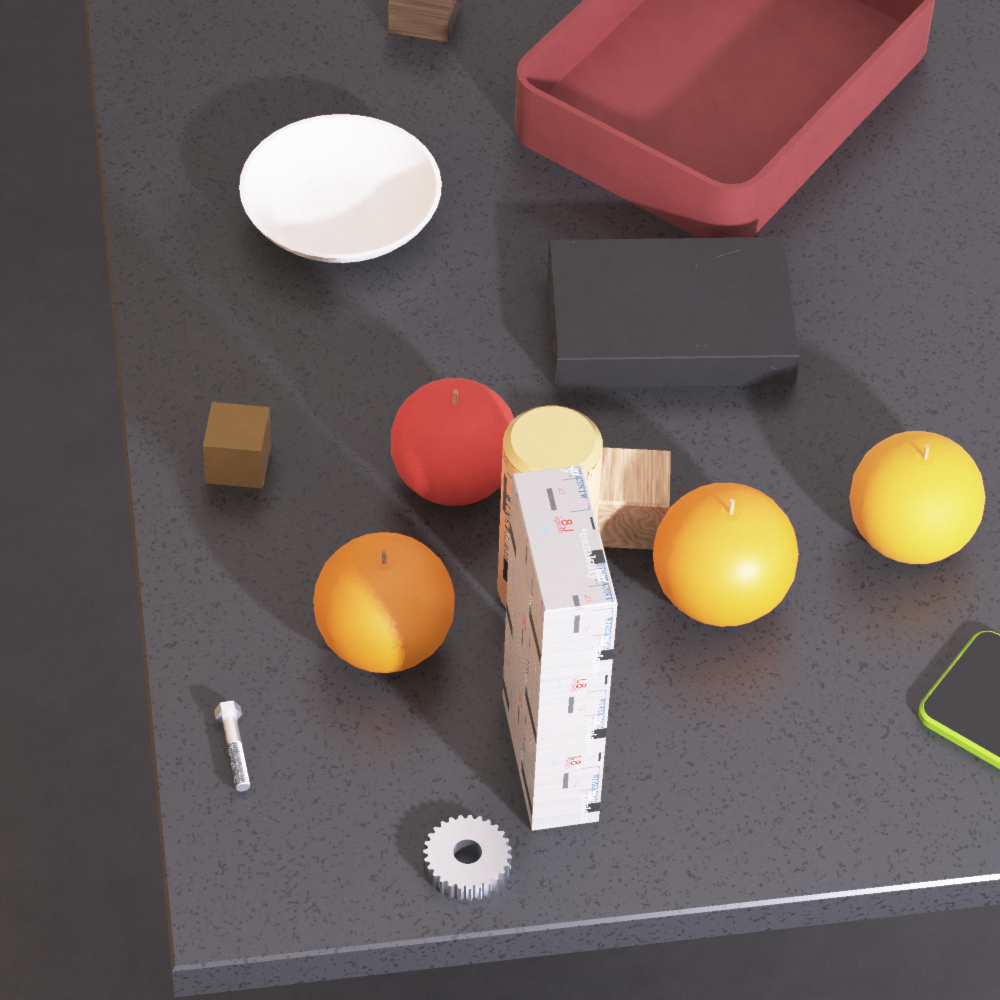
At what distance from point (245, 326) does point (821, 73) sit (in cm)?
42.6

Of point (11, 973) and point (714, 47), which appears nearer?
point (714, 47)

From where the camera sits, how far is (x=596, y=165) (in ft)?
6.51

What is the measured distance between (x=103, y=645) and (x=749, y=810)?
1329 millimetres

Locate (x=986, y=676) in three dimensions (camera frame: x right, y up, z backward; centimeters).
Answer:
(26.8, -9.7, -175.2)

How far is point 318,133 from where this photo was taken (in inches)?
78.40

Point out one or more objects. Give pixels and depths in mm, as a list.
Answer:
- cube [237,445]: 1811 mm
- gear [463,874]: 1659 mm

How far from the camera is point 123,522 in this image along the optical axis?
119.13 inches

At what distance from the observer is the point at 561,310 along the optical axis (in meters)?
1.89

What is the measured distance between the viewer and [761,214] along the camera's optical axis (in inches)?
77.31

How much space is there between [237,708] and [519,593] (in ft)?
0.64

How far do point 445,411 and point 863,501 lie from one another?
0.24 m

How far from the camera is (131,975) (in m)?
2.71

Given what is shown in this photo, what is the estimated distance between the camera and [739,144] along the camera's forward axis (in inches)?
79.41

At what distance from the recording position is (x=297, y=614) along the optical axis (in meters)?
1.78

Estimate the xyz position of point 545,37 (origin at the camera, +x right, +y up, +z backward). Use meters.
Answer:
(0.029, 0.292, -2.007)

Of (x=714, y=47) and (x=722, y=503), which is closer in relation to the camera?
(x=722, y=503)

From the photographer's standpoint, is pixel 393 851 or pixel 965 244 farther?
pixel 965 244
